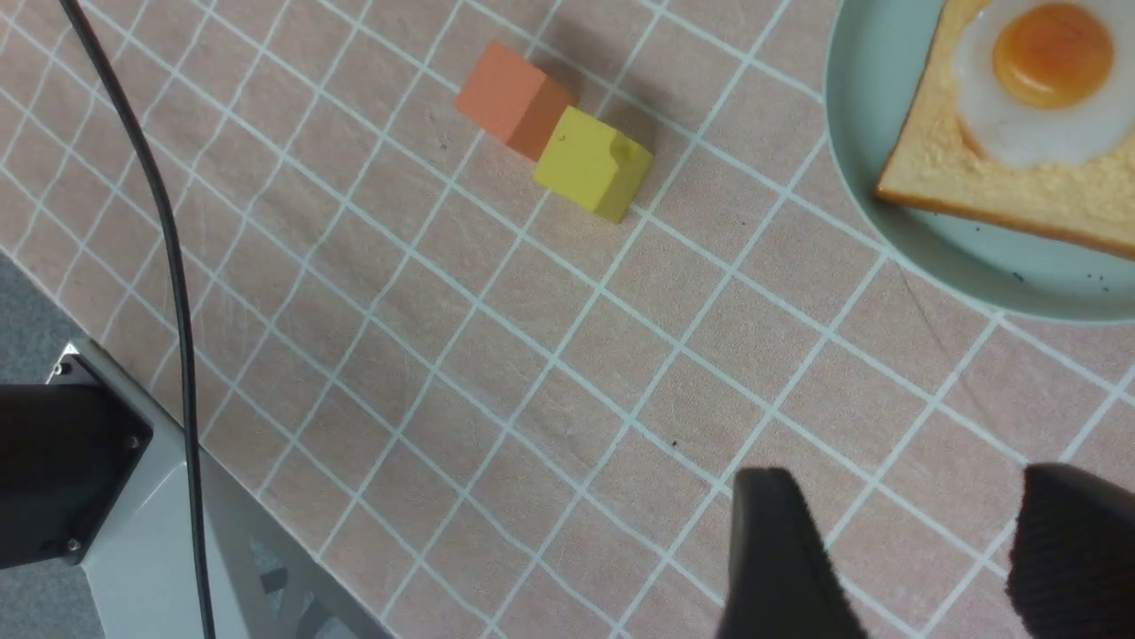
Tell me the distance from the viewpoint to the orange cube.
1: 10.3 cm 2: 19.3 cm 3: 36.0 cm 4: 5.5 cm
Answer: 3
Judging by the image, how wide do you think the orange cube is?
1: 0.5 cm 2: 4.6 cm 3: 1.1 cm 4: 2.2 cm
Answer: 2
